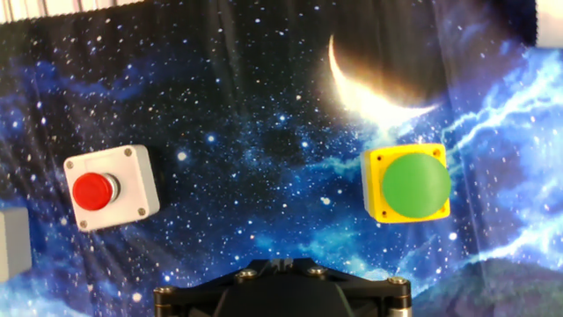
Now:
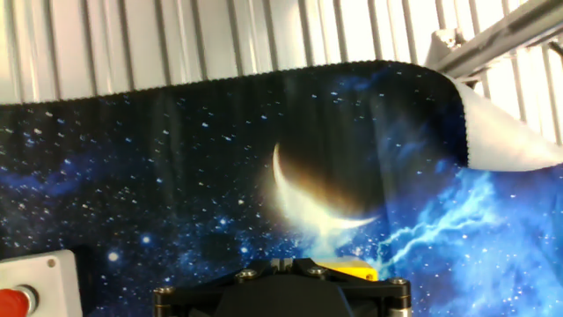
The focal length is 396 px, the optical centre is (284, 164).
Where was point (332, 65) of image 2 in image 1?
out of view
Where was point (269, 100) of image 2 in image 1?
out of view
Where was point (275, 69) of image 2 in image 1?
out of view
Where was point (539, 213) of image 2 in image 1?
out of view
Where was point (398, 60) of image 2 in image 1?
out of view
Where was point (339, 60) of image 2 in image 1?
out of view
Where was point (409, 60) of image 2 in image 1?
out of view
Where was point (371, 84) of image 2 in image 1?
out of view
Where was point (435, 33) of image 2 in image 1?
out of view
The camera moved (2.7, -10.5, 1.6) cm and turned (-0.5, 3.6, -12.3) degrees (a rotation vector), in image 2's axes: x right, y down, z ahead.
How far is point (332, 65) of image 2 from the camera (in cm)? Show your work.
In image 1: out of view, so can't triangulate
Depth by eye ~ 45.2 cm
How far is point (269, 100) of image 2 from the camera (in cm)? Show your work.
In image 1: out of view, so can't triangulate
Depth by eye ~ 44.6 cm
